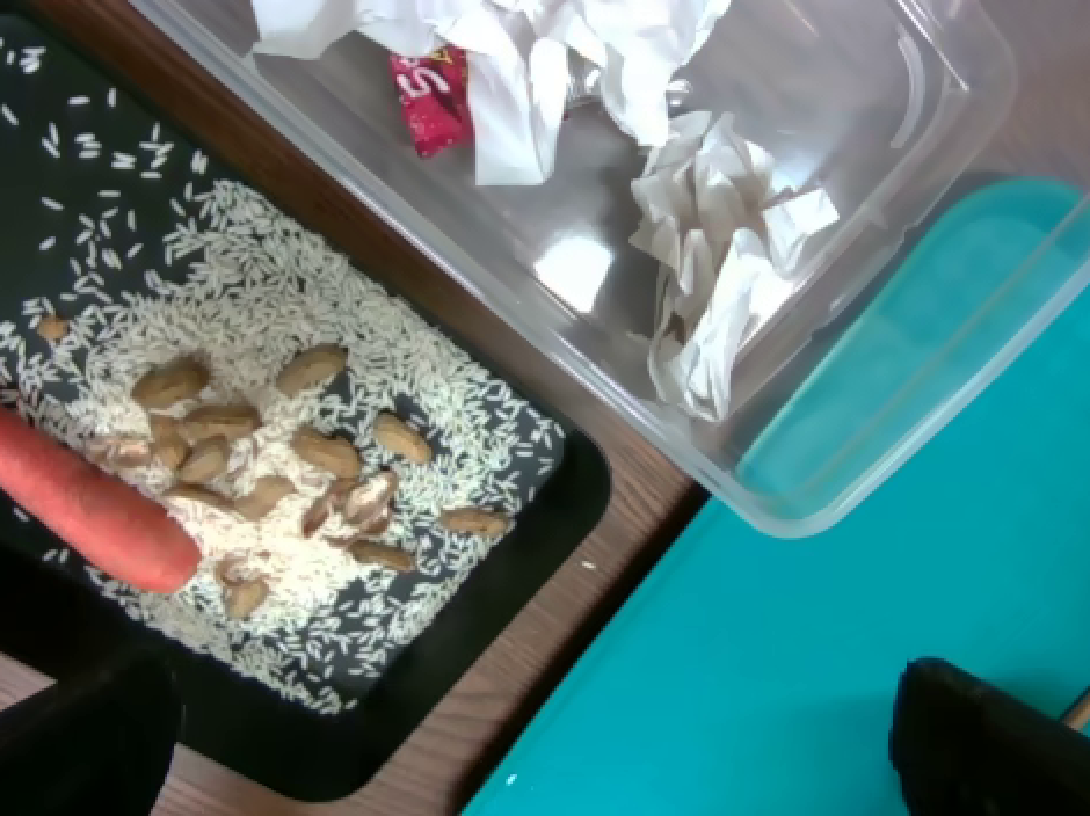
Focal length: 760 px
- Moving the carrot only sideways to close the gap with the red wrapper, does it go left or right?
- Right
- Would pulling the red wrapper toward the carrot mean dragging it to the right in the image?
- No
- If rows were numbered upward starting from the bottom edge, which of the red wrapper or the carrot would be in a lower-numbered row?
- The carrot
